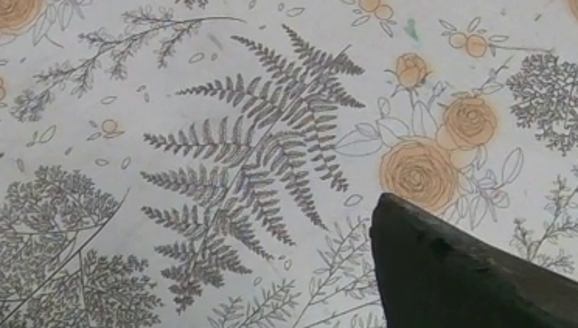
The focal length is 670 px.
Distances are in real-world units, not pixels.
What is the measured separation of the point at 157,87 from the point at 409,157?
134 millimetres

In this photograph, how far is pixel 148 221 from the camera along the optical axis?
0.33m

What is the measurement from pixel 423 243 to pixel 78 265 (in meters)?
0.24

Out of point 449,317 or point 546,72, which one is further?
point 546,72

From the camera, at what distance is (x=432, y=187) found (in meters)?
0.35

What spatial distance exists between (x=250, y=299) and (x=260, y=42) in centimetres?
13.3

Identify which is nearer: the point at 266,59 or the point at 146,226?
the point at 146,226

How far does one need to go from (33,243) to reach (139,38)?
0.395 feet

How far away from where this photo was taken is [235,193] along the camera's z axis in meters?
0.34

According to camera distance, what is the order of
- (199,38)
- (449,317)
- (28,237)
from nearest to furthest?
1. (449,317)
2. (28,237)
3. (199,38)

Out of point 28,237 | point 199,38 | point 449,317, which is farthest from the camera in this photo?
point 199,38

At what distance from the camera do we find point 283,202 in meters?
0.34

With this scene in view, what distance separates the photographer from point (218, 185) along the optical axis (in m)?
0.34

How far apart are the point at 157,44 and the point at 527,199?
8.07 inches

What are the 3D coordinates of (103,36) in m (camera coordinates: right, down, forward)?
(-0.100, -0.068, 0.346)

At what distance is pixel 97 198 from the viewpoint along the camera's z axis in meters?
0.33

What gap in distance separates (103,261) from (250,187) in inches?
3.24

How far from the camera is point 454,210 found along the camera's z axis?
352mm

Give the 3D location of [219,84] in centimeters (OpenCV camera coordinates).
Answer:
(-3.7, -4.2, 34.9)

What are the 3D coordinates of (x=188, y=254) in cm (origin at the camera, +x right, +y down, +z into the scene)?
(-5.0, 4.4, 32.9)

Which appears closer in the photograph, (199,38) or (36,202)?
(36,202)

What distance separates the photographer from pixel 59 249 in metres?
0.32

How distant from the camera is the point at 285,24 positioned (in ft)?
1.19
